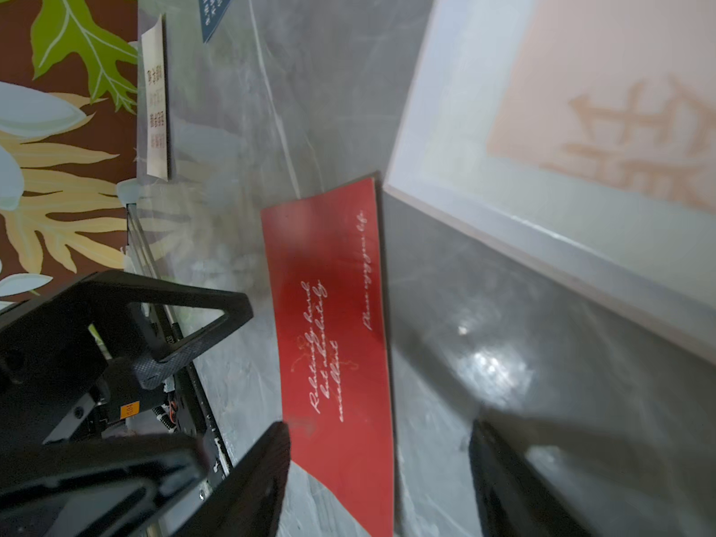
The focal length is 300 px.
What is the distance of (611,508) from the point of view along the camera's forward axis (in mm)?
70

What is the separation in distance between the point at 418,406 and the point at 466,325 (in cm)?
3.8

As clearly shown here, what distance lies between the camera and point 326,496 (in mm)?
167

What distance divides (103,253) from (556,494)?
69.4 centimetres

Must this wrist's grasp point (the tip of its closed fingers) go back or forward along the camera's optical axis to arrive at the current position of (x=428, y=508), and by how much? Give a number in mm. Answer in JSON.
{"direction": "forward", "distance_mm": 19}

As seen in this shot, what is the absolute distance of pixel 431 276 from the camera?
0.338ft

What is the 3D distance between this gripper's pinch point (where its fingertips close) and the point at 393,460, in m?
0.04

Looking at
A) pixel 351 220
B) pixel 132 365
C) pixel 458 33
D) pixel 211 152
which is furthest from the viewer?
pixel 211 152

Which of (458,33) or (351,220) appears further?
(351,220)

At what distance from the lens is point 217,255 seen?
0.831 feet

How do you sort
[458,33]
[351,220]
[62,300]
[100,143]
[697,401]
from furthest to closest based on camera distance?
[100,143] → [62,300] → [351,220] → [458,33] → [697,401]

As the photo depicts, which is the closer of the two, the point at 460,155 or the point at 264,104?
the point at 460,155

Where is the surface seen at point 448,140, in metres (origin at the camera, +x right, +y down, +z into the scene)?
(0.029, -0.037, 0.093)

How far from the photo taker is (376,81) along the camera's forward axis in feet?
0.37

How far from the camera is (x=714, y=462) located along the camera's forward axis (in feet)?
0.18

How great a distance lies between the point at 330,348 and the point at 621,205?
0.409ft

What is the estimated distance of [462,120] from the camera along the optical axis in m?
0.09

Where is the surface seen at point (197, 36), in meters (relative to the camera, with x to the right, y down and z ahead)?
(-0.123, -0.167, 0.242)

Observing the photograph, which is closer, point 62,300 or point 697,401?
point 697,401

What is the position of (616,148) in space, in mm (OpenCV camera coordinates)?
(57, -24, 62)

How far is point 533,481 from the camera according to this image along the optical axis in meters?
0.07

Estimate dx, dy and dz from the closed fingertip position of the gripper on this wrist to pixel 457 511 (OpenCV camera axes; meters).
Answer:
(0.028, 0.030, 0.009)

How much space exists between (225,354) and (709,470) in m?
0.28

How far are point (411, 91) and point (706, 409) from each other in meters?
0.11

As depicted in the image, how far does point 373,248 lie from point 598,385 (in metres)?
0.08

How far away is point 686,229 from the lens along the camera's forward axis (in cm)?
5.5

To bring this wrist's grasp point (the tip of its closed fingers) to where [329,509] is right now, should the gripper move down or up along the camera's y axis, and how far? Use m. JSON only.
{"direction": "down", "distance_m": 0.072}
